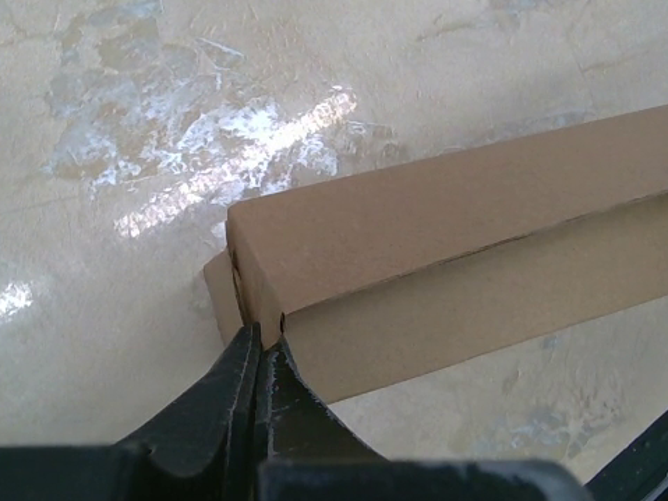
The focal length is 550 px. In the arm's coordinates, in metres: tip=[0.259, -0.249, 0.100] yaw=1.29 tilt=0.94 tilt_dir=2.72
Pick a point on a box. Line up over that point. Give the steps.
Box: at (477, 249)
Where the gripper would land: (229, 325)
Offset right in the image ≈ 0.050 m
Offset up in the image ≈ 0.025 m
Image right, in the arm's axes = (cos(yaw), sin(yaw)) = (cos(1.29), sin(1.29)) = (0.277, 0.961)
Image up, in the arm's axes = (-sin(yaw), cos(yaw)) = (-0.961, 0.277)
Move = offset right * image right + offset up * image up = 0.050 * (0.277, 0.961) + 0.025 * (-0.961, 0.277) = (-0.010, 0.055) m
Target = tip + move = (0.259, -0.249) + (-0.010, 0.055) = (0.249, -0.194) m
Length of the move = sqrt((-0.010)^2 + 0.055^2) = 0.056 m
Already lined up (within 0.02 m)? 0.056 >= 0.02, so no
